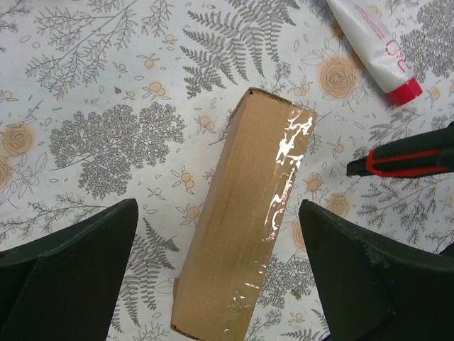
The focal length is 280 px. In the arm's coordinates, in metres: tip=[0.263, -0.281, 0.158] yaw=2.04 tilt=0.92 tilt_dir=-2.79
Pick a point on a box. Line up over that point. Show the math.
Box: at (216, 289)
Spot straight below the gripper: (209, 201)
Offset right in the image ≈ 0.005 m
Offset up in the image ≈ -0.062 m
Image right, in the arm's axes = (cos(yaw), sin(yaw)) = (cos(2.04), sin(2.04)) = (-0.452, 0.892)
Image up, in the arm's axes = (-sin(yaw), cos(yaw)) = (-0.892, -0.452)
Move = offset right · image right + offset up · image up = 0.005 · (-0.452, 0.892) + (-0.062) · (-0.892, -0.452) = (0.053, 0.032) m
Goal = tip + move = (0.263, -0.281) + (0.053, 0.032) = (0.316, -0.249) m
Length of the move = √(0.053² + 0.032²) = 0.062 m
Lined up already (within 0.02 m)? 0.062 ≥ 0.02, so no
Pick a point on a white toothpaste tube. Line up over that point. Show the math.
White toothpaste tube: at (379, 51)
Spot straight below the gripper: (209, 201)
Offset right in the image ≈ 0.181 m
Offset up in the image ≈ 0.148 m
Image right, in the arm's axes = (cos(yaw), sin(yaw)) = (cos(2.04), sin(2.04)) = (-0.452, 0.892)
Image up, in the arm's axes = (-sin(yaw), cos(yaw)) = (-0.892, -0.452)
Move = offset right · image right + offset up · image up = 0.181 · (-0.452, 0.892) + 0.148 · (-0.892, -0.452) = (-0.214, 0.095) m
Goal = tip + move = (0.263, -0.281) + (-0.214, 0.095) = (0.049, -0.186) m
Length of the move = √((-0.214)² + 0.095²) = 0.234 m
Lined up already (within 0.02 m)? 0.234 ≥ 0.02, so no
